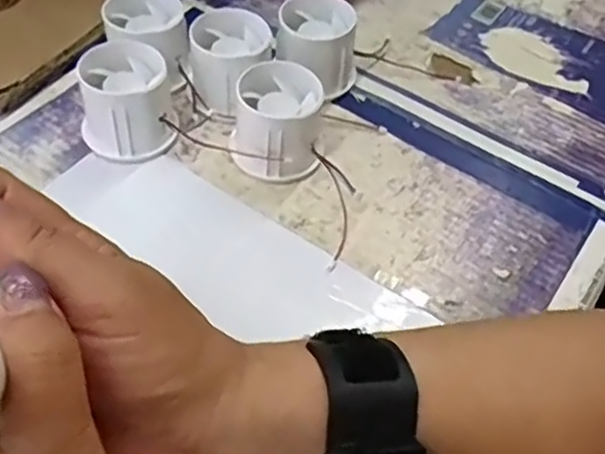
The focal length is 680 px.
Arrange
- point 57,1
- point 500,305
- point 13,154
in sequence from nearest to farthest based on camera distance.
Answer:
point 500,305 → point 13,154 → point 57,1

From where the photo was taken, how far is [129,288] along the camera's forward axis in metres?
0.208

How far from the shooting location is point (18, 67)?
1.438ft

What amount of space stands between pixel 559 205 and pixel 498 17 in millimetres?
201

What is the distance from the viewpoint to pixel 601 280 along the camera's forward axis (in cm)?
38.4

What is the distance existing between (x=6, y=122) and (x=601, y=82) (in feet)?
1.362

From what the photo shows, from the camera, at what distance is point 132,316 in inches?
8.06

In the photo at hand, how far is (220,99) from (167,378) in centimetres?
25.0

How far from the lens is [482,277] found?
37.9cm

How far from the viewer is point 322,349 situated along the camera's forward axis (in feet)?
0.825

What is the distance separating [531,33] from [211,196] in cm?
29.9

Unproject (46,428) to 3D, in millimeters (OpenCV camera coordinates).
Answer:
(-68, 54, 181)

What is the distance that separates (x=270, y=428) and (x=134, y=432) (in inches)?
1.76

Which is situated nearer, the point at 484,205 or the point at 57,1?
the point at 484,205

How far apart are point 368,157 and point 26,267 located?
26.9cm

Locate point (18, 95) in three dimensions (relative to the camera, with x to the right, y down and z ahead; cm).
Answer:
(-18.0, -8.4, 43.0)

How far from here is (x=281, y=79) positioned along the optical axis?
40.9 centimetres

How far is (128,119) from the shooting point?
390 millimetres

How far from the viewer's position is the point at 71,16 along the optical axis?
48.0cm

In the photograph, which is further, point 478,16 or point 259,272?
point 478,16

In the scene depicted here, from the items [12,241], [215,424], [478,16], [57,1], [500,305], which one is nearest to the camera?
[12,241]

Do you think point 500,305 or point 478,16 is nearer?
point 500,305

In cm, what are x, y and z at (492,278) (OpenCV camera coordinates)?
(10.6, 2.9, 37.8)
